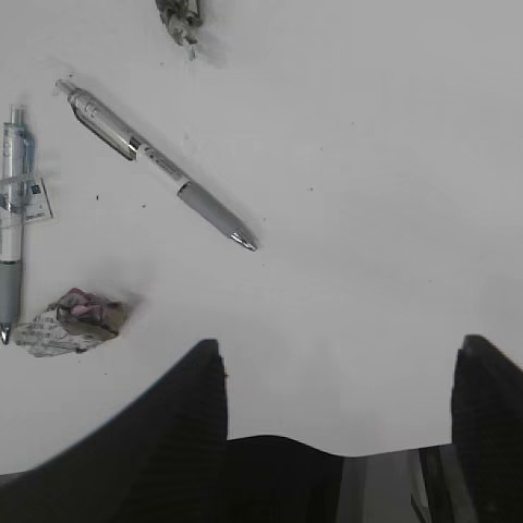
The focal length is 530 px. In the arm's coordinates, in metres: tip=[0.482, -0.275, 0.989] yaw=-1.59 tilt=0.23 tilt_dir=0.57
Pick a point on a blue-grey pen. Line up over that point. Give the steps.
Blue-grey pen: at (92, 111)
Spot straight below the gripper: (373, 204)
Error right in the picture ≈ -0.163 m
Error up in the picture ≈ 0.053 m
Picture right, in the arm's axes = (cos(yaw), sin(yaw)) = (cos(-1.59), sin(-1.59)) = (-0.019, -1.000)
Picture up, in the arm's axes = (-sin(yaw), cos(yaw)) = (1.000, -0.019)
Move = error right × picture right + error up × picture up = -0.163 × (-0.019, -1.000) + 0.053 × (1.000, -0.019) = (0.056, 0.162) m
Goal = tip + move = (0.482, -0.275) + (0.056, 0.162) = (0.538, -0.113) m
Length of the move = √(0.056² + 0.162²) = 0.171 m
Lined up before moving (within 0.02 m)? 0.171 ≥ 0.02, so no
